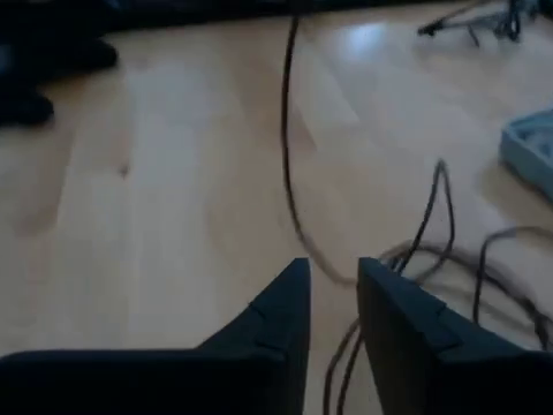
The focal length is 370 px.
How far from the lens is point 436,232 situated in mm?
211

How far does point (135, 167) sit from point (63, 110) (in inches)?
4.24

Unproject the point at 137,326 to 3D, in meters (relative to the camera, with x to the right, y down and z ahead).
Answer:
(-0.065, 0.057, 0.179)

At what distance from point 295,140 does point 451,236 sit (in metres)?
0.127

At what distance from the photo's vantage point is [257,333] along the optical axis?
0.205 ft

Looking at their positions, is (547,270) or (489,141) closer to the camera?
(547,270)

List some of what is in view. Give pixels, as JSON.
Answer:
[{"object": "thin black wire", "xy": [432, 248]}]

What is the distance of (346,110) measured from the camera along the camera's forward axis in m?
0.301

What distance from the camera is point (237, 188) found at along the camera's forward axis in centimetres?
24.2

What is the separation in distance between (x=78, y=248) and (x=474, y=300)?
0.213 m

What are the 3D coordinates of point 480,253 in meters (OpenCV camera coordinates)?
(0.113, 0.025, 0.200)

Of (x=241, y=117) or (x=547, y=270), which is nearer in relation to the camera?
(x=547, y=270)

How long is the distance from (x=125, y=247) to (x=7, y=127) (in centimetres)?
17.2

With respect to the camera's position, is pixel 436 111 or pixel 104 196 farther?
pixel 436 111

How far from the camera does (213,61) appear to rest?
36.5 centimetres

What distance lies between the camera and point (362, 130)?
11.05 inches

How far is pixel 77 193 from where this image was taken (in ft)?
0.803

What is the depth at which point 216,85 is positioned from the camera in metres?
0.334
